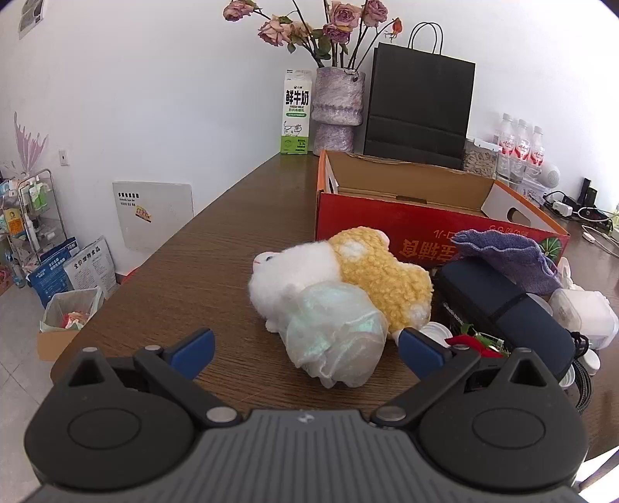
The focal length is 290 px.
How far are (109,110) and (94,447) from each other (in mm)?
1264

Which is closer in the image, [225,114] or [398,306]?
[398,306]

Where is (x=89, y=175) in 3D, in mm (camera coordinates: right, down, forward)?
(-997, -385, 1011)

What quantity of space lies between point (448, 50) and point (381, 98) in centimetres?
29.1

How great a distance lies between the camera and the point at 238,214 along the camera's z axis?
0.39m

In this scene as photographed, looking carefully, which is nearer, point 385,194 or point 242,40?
point 385,194

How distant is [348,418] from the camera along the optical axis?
0.06 meters

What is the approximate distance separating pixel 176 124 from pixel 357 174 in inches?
28.56

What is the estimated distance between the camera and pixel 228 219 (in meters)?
0.37

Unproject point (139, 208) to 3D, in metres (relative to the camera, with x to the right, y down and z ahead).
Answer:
(-0.696, -0.208, 1.048)

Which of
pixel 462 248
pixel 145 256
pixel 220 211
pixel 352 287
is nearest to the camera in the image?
pixel 352 287

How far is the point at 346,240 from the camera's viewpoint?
8.73 inches

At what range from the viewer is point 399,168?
17.96 inches

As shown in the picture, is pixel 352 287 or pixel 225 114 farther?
pixel 225 114

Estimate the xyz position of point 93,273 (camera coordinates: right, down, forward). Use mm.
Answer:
(-1027, 72, 1116)

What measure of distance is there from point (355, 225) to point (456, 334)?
0.445ft

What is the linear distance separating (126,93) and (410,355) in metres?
1.20

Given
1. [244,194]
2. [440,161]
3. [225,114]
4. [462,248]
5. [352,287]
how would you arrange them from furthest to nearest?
[225,114], [440,161], [244,194], [462,248], [352,287]

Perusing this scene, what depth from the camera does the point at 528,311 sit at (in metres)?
0.17

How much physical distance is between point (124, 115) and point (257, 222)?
94.0 centimetres

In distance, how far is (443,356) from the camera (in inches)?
3.78

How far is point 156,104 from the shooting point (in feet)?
2.67

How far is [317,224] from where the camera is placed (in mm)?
278
